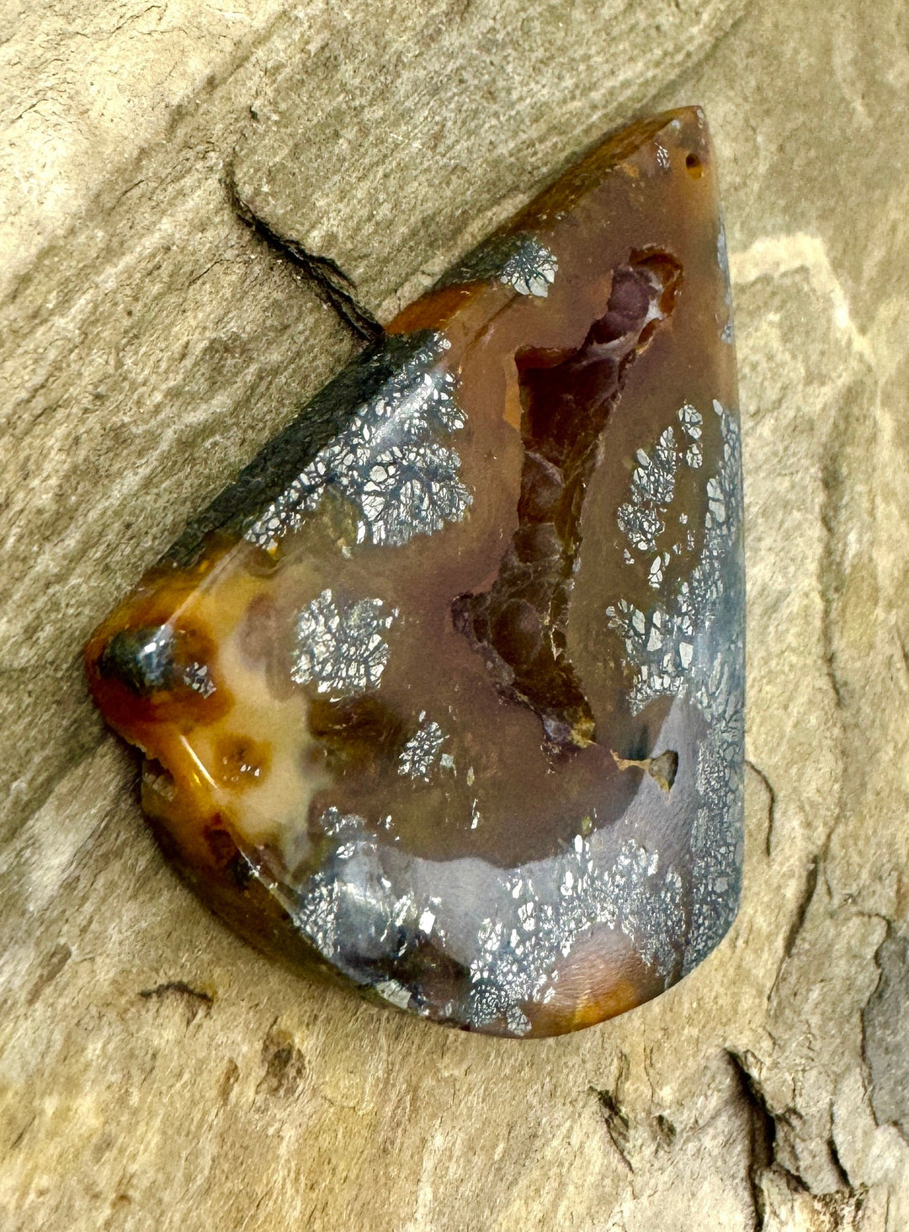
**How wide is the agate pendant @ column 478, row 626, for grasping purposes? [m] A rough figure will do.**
0.03 m

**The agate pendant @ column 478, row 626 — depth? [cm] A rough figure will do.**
9 cm

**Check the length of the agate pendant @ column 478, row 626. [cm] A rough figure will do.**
4 cm

